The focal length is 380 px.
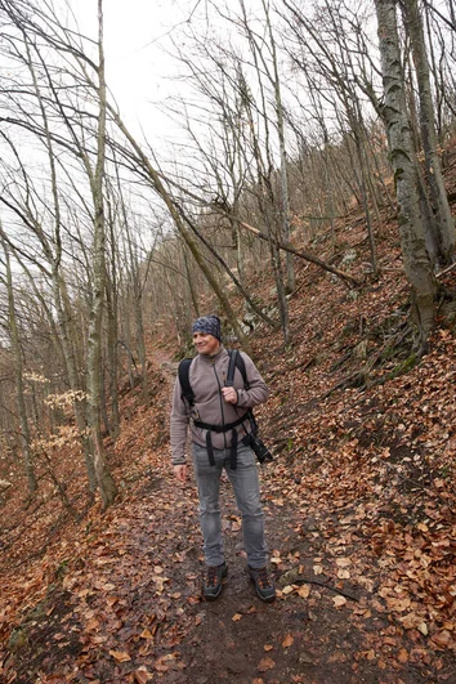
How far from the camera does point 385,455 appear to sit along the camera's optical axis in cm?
495

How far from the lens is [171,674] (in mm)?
2818

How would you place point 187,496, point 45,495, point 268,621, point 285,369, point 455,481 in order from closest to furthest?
point 268,621, point 455,481, point 187,496, point 285,369, point 45,495

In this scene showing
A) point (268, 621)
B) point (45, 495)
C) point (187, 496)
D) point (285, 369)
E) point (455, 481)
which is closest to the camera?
point (268, 621)

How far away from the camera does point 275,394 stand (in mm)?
9994

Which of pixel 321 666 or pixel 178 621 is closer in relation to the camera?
pixel 321 666

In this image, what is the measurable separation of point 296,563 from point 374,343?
516 centimetres

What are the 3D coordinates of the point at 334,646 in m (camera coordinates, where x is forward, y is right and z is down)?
(2.83, 0.78, 2.23)

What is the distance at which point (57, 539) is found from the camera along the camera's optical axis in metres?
8.80

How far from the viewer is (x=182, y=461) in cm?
331

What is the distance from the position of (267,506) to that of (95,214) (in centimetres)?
599

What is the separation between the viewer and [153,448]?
455 inches

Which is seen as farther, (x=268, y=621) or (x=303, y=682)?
(x=268, y=621)

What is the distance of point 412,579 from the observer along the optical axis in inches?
129

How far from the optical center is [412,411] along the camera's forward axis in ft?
17.1

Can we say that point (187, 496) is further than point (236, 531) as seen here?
Yes

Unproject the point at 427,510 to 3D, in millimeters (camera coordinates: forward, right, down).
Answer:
(3857, 1993, 1687)

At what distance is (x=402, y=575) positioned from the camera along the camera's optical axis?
337 cm

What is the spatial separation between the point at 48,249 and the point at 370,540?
10190 millimetres

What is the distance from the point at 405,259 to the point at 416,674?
16.7ft

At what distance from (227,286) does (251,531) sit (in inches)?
916

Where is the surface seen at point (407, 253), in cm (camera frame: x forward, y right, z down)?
(587, 276, -137)

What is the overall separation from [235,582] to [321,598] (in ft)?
2.61
